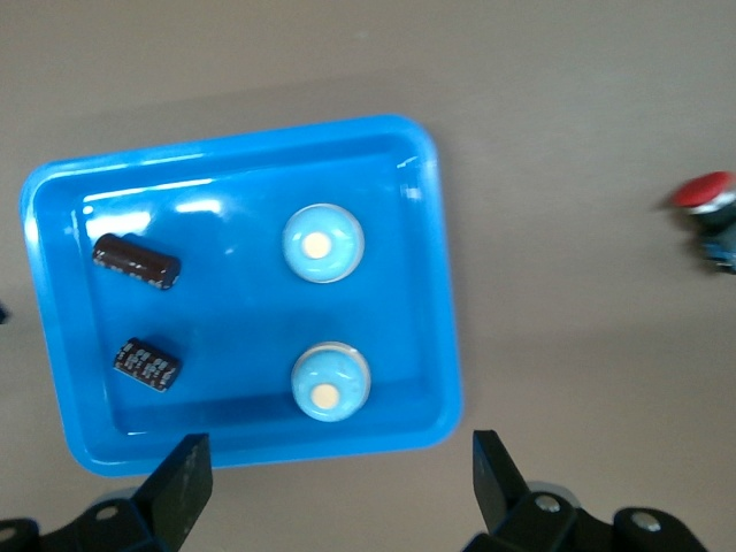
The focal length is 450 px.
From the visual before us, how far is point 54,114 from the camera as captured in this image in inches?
14.52

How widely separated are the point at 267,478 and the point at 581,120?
40.6 cm

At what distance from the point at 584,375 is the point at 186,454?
0.342 metres

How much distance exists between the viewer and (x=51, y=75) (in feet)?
1.199

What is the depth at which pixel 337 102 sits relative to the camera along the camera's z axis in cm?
35.9

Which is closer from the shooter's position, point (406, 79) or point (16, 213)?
point (406, 79)

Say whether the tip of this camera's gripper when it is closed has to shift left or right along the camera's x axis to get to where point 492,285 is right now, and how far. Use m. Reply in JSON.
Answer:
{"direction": "right", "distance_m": 0.112}

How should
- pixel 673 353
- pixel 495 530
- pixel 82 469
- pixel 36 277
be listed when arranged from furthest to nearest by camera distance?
pixel 82 469 → pixel 673 353 → pixel 36 277 → pixel 495 530

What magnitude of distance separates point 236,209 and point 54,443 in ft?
0.898

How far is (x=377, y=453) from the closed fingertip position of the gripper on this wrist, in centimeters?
24.8

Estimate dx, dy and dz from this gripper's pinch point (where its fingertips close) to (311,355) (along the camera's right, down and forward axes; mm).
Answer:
(-37, 3, 193)

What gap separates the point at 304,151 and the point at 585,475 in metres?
0.365

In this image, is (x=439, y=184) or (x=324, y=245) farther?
(x=439, y=184)

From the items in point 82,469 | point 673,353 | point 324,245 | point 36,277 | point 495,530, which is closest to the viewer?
point 495,530

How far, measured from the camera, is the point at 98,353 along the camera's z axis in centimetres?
38.2

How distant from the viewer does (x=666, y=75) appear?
34.8 centimetres

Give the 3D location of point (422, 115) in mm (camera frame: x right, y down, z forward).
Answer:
(42, -131, 358)

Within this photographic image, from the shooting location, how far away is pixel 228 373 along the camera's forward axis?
15.18 inches

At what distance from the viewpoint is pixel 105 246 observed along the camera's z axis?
34.6cm

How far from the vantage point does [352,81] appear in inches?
14.05

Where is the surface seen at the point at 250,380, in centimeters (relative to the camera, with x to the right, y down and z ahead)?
(-10.5, 8.9, 38.6)

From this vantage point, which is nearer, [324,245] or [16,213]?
[324,245]

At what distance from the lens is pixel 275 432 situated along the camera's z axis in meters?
0.381

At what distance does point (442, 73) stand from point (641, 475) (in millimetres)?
382

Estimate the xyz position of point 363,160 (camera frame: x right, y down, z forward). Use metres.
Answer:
(-0.005, -0.095, 0.361)

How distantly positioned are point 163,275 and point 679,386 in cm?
43.4

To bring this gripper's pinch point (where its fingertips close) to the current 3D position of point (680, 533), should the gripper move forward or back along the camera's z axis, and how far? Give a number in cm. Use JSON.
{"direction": "back", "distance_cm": 7.1}
